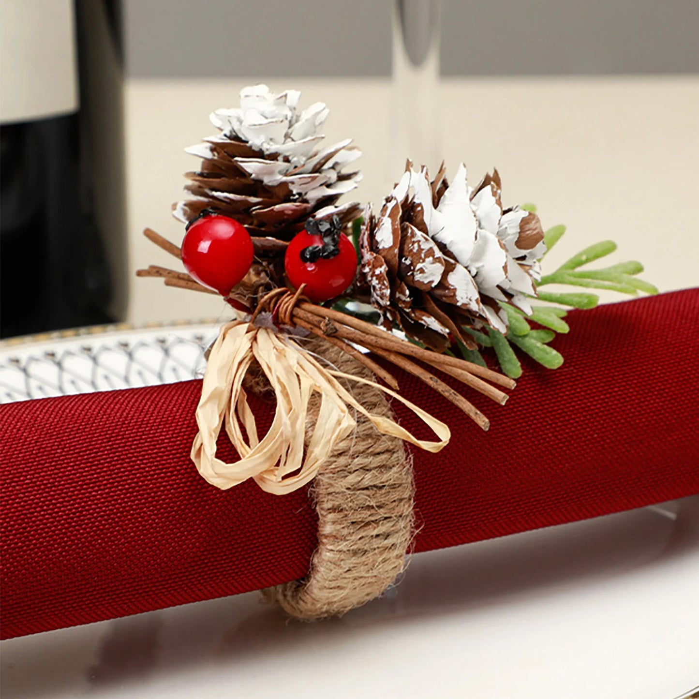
1. What depth would a depth sensor at the camera report for the artificial green foliage seen at (557, 314)? Answer in centimeters. A rough figure will do. Reply in plain English.
The depth is 28 cm.
2. For this image, is the jute rope coil less than 10 cm away from the camera? Reply YES or NO.
NO
3. Compute the depth of the snow-tipped pine cone seen at (270, 166) in camera coordinates. Answer in centimeters. A rough figure will do. Reply in plain English.
That's 26 cm.
4. How far is the surface at (423, 462) from me, looking through this camera? Answer in centimeters. A rough figure will do. Reply in plain English.
Approximately 26 cm.
